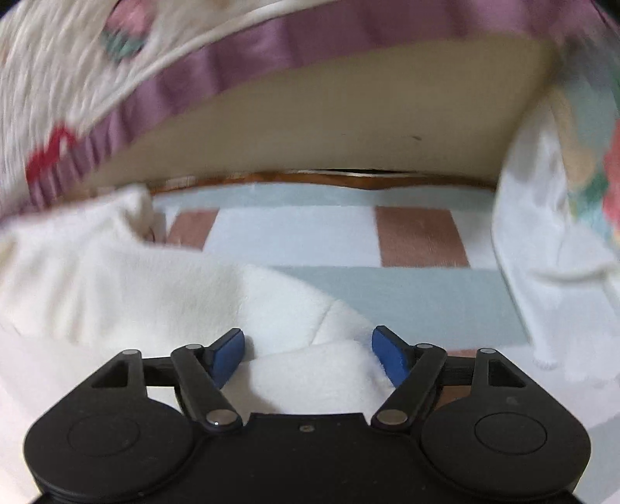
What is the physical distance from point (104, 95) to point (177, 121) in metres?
0.099

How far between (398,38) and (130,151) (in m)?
0.286

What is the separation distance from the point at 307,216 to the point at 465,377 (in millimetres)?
188

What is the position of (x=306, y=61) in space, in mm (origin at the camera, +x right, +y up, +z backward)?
(0, 153, -178)

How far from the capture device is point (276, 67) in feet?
0.599

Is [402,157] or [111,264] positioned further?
[402,157]

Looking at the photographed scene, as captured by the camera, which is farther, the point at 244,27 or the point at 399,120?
the point at 399,120

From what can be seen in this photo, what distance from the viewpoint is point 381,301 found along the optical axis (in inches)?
7.19

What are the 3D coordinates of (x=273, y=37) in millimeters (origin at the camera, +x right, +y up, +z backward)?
(-24, 169, -164)

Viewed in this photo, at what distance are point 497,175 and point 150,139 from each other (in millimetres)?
367

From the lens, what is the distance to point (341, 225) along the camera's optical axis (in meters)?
0.229

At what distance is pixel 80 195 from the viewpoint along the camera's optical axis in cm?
31.4

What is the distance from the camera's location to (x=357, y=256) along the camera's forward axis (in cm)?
20.8

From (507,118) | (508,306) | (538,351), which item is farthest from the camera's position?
(507,118)

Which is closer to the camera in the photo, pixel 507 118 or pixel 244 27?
pixel 244 27

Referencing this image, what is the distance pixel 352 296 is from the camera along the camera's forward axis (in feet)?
0.614

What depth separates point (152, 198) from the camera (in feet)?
0.948

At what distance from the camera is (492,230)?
0.199 m

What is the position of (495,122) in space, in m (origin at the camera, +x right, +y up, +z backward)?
(0.179, 0.135, -0.203)

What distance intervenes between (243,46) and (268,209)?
0.473ft

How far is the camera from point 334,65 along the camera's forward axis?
18.4 cm

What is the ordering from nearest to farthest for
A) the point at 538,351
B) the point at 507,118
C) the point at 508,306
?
the point at 538,351, the point at 508,306, the point at 507,118

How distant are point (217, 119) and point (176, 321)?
0.186 meters
